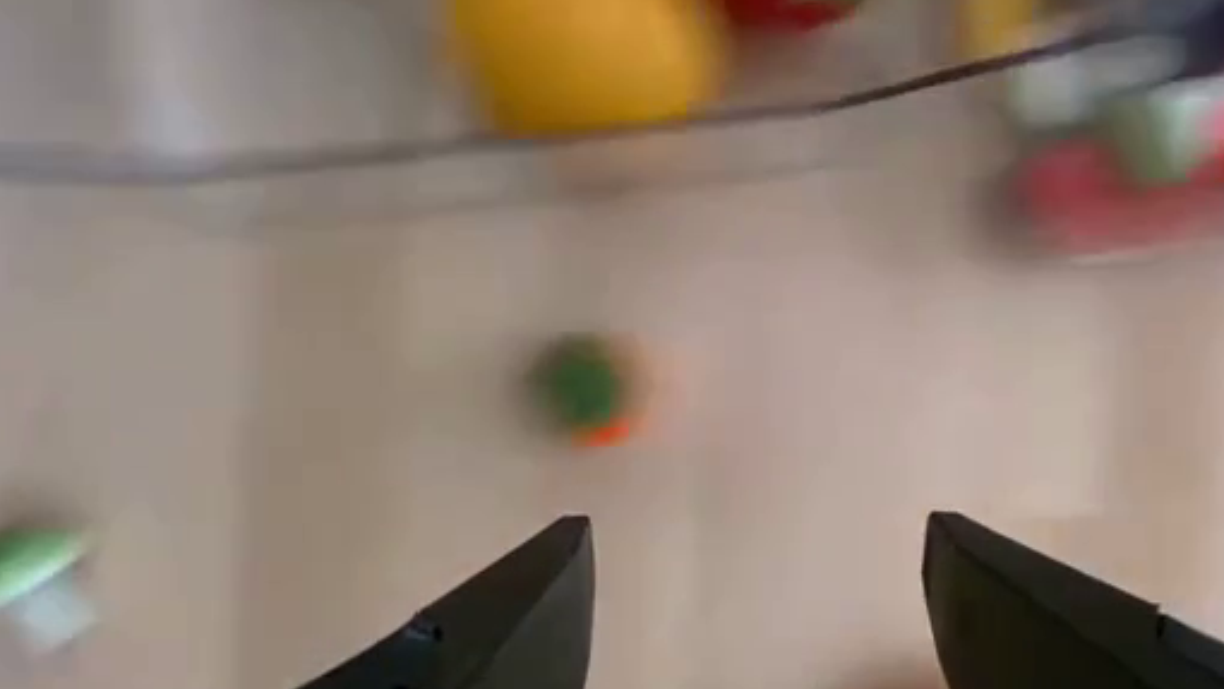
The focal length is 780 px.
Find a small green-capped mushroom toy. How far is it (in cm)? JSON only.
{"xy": [10, 582], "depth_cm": 22.8}
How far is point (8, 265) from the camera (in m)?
0.228
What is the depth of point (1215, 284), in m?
0.275
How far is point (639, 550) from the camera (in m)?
0.255
